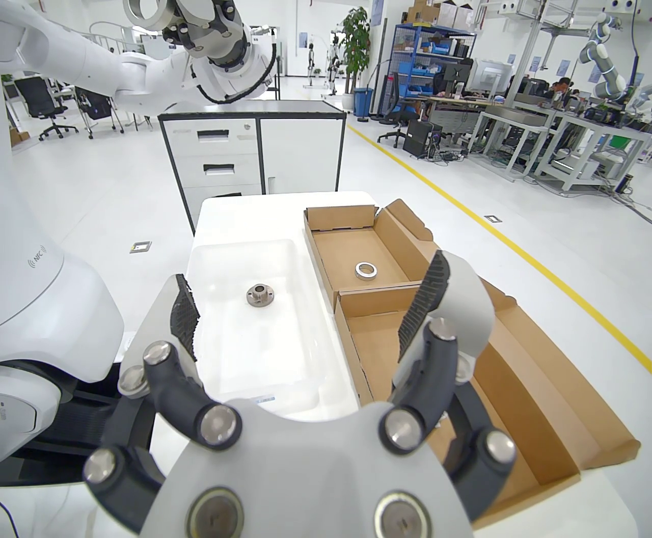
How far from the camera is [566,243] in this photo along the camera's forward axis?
1979 millimetres

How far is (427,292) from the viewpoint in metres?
0.09

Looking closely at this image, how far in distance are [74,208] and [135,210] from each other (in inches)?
21.90

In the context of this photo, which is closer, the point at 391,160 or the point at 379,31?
the point at 391,160

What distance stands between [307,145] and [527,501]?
1.18 meters

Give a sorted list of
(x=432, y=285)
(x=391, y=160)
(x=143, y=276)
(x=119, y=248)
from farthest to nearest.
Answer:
(x=391, y=160), (x=119, y=248), (x=143, y=276), (x=432, y=285)

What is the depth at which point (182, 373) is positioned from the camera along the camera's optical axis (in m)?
0.07

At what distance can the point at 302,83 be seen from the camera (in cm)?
532.1

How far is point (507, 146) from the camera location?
374.4 cm

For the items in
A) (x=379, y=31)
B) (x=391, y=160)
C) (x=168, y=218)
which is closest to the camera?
(x=168, y=218)

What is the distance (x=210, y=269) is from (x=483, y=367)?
547 millimetres

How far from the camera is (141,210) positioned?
6.540 feet

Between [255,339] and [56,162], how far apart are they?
400.7 centimetres

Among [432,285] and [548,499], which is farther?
[548,499]

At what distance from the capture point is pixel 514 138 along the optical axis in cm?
363.6

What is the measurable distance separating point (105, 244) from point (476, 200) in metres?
3.31

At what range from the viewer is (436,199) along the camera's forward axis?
2.52 metres

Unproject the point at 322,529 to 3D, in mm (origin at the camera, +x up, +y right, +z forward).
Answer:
(-51, 2, 43)

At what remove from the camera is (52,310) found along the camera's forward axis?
1.070 ft

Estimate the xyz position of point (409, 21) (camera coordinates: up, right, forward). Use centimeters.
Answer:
(438.9, 178.3, 425.7)

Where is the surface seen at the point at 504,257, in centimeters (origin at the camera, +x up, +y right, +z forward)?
(1.0, 146.2, 181.0)

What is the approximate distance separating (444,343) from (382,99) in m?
5.84

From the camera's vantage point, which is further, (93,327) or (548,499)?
(93,327)
